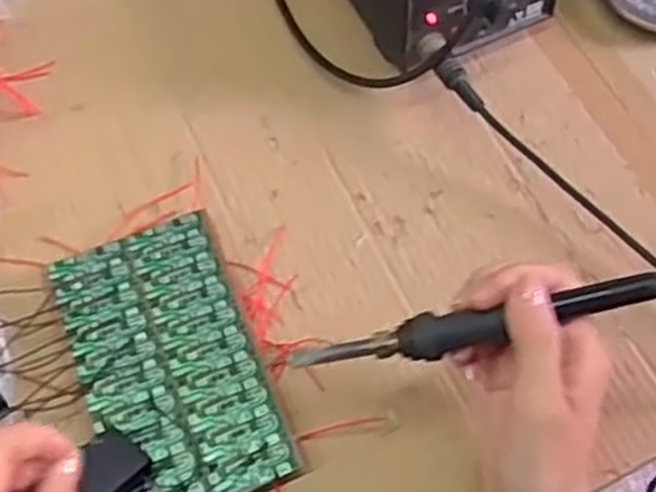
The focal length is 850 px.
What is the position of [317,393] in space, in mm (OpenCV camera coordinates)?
(-5, 78, 465)

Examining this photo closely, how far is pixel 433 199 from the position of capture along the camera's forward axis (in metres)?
0.511

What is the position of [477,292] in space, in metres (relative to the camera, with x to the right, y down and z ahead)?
(0.069, 0.021, 0.392)

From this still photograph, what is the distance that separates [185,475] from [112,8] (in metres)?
0.322

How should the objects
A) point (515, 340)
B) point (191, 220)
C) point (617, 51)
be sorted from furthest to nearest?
1. point (617, 51)
2. point (191, 220)
3. point (515, 340)

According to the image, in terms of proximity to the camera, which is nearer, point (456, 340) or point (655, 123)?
point (456, 340)

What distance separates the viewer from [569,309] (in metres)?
0.384

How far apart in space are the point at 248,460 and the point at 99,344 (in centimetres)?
10.2

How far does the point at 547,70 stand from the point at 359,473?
28.3 centimetres

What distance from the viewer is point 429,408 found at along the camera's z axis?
45.9 cm

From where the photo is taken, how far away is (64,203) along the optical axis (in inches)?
20.65

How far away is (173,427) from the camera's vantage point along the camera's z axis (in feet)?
1.479

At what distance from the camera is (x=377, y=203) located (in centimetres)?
51.3

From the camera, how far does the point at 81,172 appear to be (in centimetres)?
53.5

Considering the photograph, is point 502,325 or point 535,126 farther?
point 535,126

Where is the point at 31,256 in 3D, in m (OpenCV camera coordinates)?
(-0.168, 0.005, 0.505)

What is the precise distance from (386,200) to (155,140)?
0.492 ft

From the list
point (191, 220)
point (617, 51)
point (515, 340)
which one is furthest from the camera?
point (617, 51)

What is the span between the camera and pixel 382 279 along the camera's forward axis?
0.492m

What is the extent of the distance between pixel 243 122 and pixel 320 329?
14.7cm

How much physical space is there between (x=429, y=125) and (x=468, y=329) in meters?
0.189

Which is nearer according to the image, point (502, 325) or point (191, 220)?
point (502, 325)

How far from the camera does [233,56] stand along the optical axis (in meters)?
0.560
